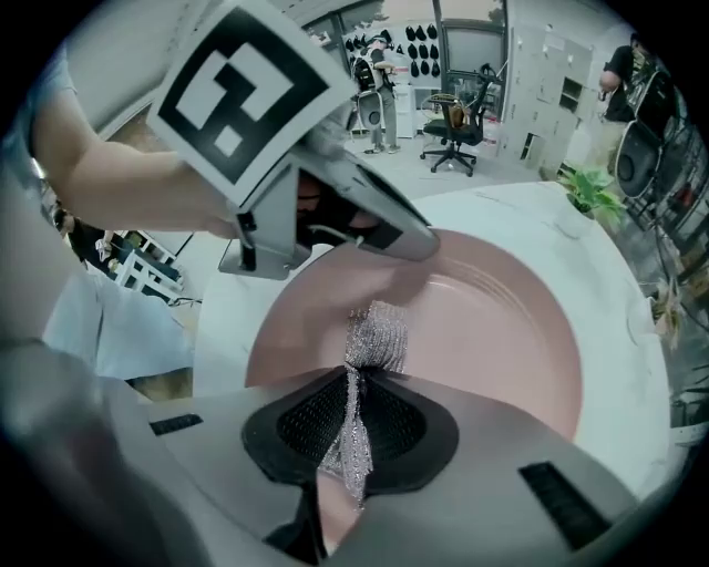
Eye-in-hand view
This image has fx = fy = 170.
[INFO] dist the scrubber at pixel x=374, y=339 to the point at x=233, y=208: 10.7 centimeters
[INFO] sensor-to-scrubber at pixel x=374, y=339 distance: 10.5 centimeters
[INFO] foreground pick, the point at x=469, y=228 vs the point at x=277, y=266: The point at x=277, y=266
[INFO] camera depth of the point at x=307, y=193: 7.5 centimeters
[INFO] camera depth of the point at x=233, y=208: 6.1 centimeters
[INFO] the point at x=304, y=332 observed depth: 14.0 centimeters
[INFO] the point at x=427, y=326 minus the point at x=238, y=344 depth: -2.4 centimeters
